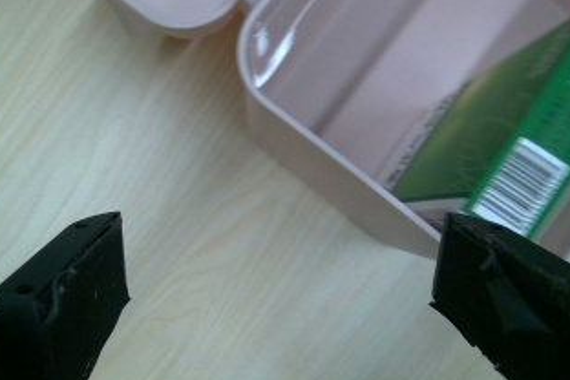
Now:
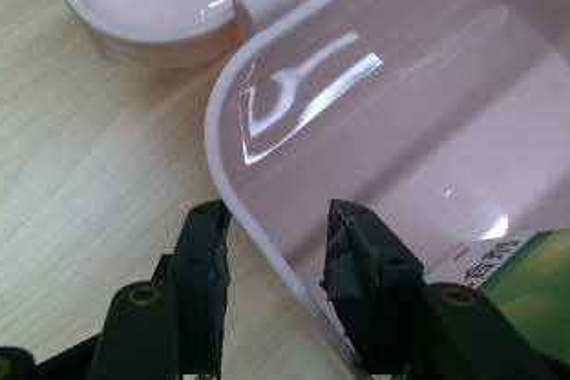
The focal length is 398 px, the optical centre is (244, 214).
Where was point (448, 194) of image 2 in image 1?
[409, 75]
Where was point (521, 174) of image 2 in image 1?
[466, 48]
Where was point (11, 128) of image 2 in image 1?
[81, 101]
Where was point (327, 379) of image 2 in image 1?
[348, 227]
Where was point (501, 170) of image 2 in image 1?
[450, 49]
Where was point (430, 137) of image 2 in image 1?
[392, 35]
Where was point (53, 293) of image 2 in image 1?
[145, 211]
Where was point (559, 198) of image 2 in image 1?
[498, 60]
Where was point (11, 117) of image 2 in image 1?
[79, 93]
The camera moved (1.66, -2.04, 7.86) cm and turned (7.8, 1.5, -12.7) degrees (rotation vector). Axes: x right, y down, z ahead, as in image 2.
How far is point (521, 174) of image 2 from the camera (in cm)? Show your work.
Match in image 1: (466, 48)
Lens distortion: small
Without the rotation = (466, 48) rotated by (-7.8, -1.5, 12.7) degrees = (468, 158)
Disparity in x = 468 - 521 = -53 px
Pixels from centre = 468 - 244 = 224 px
Depth = (focal length · move right - pixels from centre · move ahead) / disparity = (398 · 1.66 - 224 · 7.86) / (-53) = (660.68 - 1760.64) / (-53) = -1099.96 / (-53) = 20.8 cm
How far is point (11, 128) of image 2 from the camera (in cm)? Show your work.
Match in image 1: (81, 101)
Lens distortion: small
Without the rotation = (81, 101) rotated by (-7.8, -1.5, 12.7) degrees = (97, 123)
Disparity in x = 97 - 11 = 86 px
Pixels from centre = 97 - 244 = -147 px
Depth = (focal length · move right - pixels from centre · move ahead) / disparity = (398 · 1.66 - (-147) · 7.86) / 86 = (660.68 - (-1155.42)) / 86 = 1816.1 / 86 = 21.1 cm
